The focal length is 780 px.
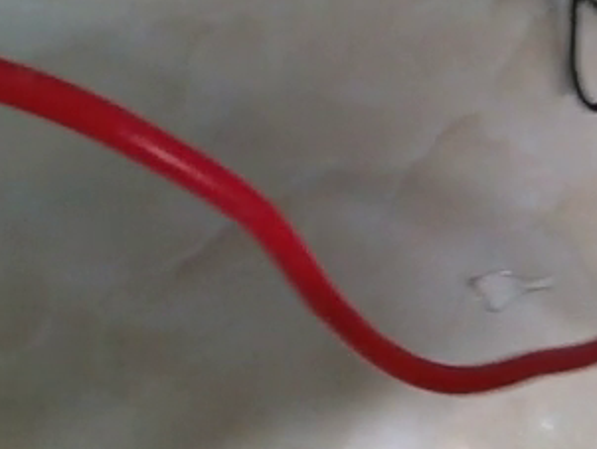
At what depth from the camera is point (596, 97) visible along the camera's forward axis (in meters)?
0.143

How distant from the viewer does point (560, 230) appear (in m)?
0.141

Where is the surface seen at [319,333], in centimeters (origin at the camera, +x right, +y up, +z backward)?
(0.3, -1.8, -12.9)

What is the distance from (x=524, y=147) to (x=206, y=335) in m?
0.065

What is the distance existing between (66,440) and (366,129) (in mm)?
68

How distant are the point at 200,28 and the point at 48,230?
3.9 cm

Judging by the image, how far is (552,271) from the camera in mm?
141

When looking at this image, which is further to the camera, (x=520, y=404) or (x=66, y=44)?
(x=520, y=404)

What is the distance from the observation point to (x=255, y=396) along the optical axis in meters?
0.126

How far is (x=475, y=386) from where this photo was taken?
137 mm

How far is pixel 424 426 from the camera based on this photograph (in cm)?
13.5

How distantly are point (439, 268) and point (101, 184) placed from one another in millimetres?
58

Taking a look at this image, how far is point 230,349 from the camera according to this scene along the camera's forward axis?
0.409 ft

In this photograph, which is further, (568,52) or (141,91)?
(568,52)

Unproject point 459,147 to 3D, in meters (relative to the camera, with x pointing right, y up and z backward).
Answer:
(0.028, 0.013, -0.135)

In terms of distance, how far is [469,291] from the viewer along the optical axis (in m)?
0.136
